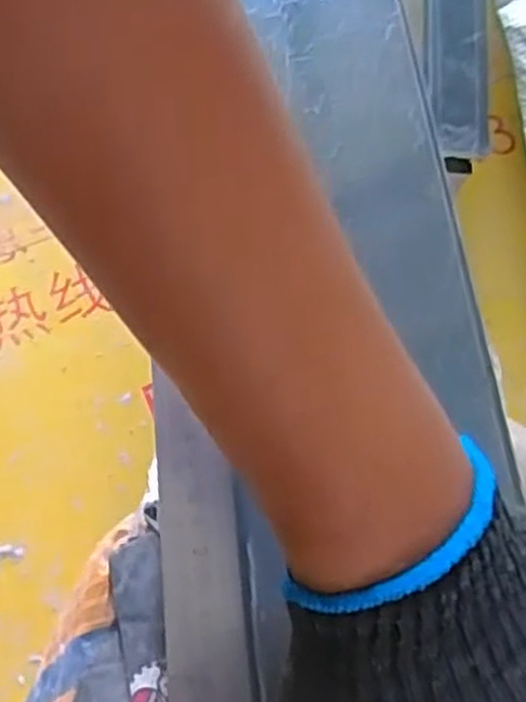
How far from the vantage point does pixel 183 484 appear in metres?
0.293

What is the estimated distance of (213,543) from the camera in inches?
11.13

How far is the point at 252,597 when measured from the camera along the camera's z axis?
258 millimetres

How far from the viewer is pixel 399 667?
7.40 inches

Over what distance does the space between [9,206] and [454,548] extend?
1.457ft

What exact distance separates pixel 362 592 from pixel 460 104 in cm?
37.6

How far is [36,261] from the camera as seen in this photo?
21.35 inches

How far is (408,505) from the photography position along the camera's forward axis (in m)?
0.187

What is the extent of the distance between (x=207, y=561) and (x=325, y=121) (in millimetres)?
174

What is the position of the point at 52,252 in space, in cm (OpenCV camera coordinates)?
(-14.6, -6.8, 54.3)

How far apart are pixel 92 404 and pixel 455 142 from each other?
0.922ft

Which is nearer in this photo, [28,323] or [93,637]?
[93,637]

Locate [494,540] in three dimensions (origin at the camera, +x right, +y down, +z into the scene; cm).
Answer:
(5.4, 4.4, 20.0)

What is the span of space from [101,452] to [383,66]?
308 millimetres

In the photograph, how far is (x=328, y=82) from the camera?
330mm

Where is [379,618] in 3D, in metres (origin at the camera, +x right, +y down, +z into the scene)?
(0.025, 0.059, 0.187)

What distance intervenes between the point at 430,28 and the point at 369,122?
239mm

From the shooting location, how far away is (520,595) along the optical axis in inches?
7.99

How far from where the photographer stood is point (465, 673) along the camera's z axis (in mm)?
190

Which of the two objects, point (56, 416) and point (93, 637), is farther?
point (56, 416)
